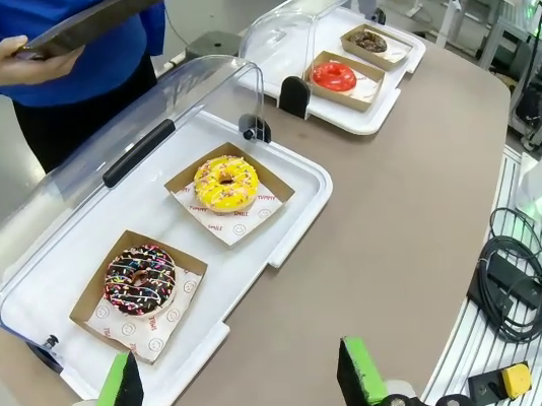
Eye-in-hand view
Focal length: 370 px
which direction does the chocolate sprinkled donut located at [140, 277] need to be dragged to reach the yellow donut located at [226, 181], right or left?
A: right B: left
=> A
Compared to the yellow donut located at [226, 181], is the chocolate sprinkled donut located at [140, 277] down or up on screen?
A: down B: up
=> A
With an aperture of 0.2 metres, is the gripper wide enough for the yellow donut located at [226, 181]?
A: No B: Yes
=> B
